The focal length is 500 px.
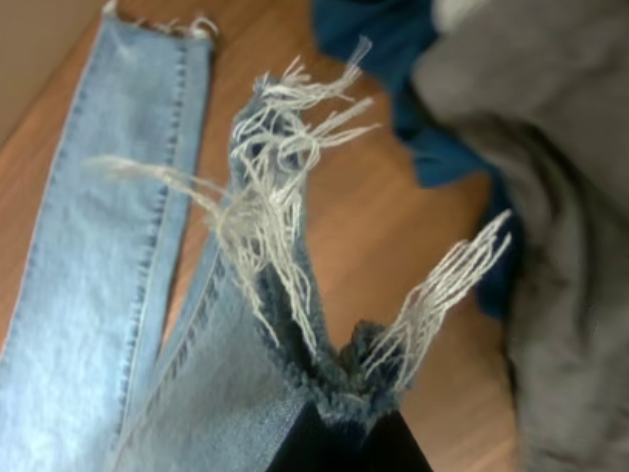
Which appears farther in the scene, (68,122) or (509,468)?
(68,122)

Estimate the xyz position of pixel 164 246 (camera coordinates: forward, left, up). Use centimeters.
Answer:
(45.5, 13.3, -0.8)

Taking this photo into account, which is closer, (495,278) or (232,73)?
(495,278)

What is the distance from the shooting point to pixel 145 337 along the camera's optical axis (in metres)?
0.464

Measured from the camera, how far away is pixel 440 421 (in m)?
0.377

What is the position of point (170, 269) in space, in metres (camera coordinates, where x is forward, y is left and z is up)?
(0.452, 0.126, -0.029)

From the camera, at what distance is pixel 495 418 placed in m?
0.363

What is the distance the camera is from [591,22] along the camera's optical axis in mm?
238

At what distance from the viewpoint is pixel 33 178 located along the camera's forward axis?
50.2cm

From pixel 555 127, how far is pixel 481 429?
0.743 ft

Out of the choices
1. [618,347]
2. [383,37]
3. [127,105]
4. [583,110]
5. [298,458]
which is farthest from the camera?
[127,105]

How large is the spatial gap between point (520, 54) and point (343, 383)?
0.778 feet

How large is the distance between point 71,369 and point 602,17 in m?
0.514

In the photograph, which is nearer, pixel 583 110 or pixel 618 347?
pixel 583 110

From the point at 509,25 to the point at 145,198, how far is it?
33.6 centimetres

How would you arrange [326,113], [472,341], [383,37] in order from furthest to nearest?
1. [326,113]
2. [472,341]
3. [383,37]

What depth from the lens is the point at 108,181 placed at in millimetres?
471

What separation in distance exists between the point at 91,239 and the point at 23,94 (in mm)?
152

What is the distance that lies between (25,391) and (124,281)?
0.544 ft

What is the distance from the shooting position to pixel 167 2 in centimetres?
44.2

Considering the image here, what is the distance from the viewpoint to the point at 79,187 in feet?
1.586

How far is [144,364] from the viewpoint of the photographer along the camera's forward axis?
46.6cm

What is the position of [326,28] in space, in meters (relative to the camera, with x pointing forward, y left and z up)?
(0.345, -0.008, 0.145)
